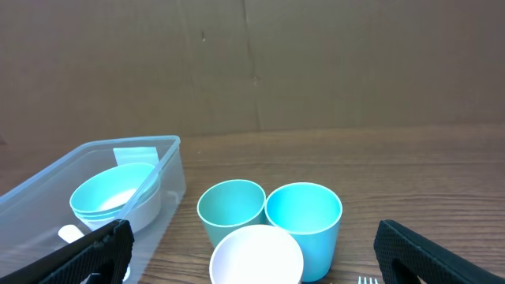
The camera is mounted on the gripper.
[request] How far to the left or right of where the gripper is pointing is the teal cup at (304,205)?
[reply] Right: 6.1 centimetres
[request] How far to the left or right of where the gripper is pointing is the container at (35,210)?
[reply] Left: 29.5 centimetres
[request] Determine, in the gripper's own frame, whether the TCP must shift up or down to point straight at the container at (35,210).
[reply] Down
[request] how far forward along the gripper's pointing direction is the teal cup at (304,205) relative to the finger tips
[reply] 16.6 centimetres
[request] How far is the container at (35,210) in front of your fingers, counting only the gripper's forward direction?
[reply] 20.2 centimetres
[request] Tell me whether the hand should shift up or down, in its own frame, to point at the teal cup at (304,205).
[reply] Down
